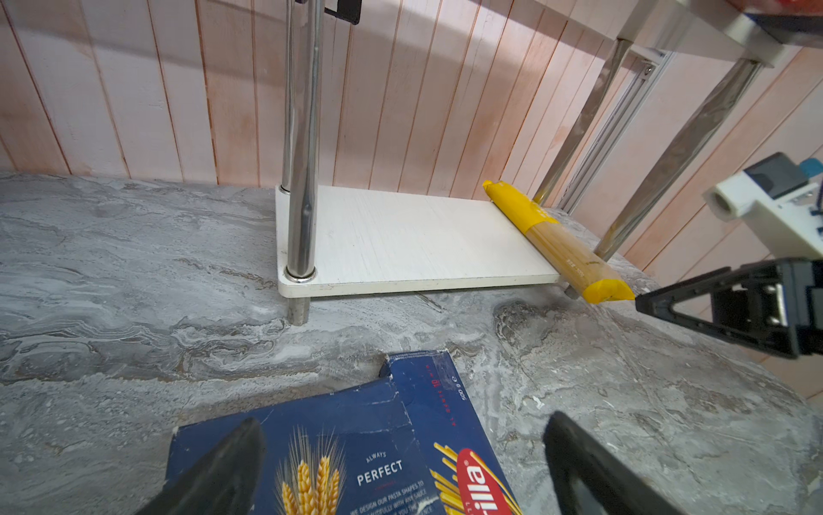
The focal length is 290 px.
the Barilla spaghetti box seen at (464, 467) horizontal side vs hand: right
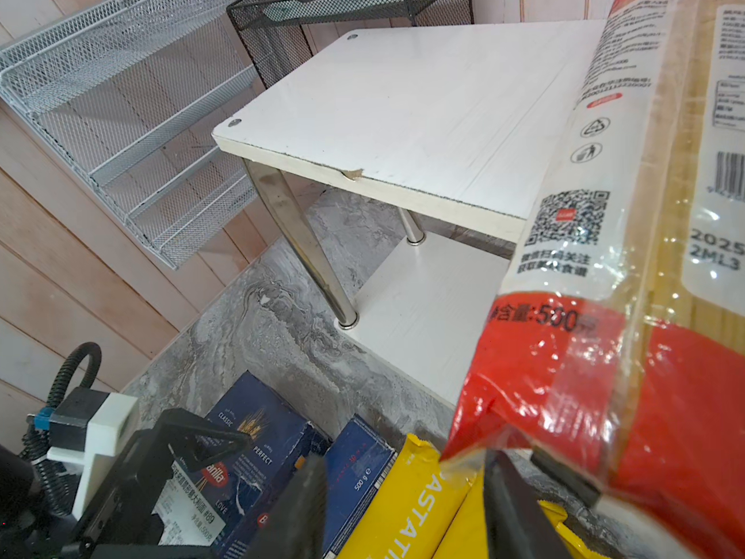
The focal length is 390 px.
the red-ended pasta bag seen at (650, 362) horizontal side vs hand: right
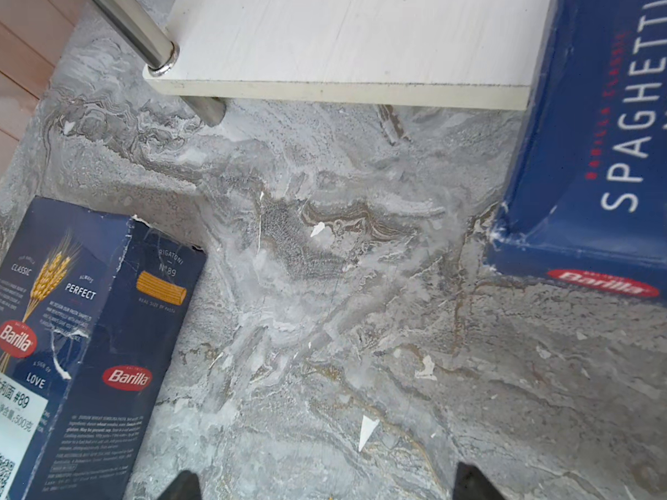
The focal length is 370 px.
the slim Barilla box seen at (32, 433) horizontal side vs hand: left
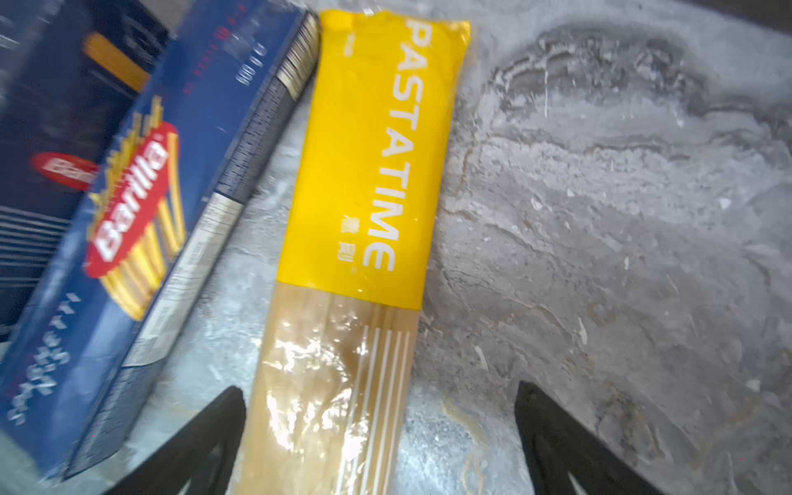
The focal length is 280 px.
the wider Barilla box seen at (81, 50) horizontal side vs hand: left
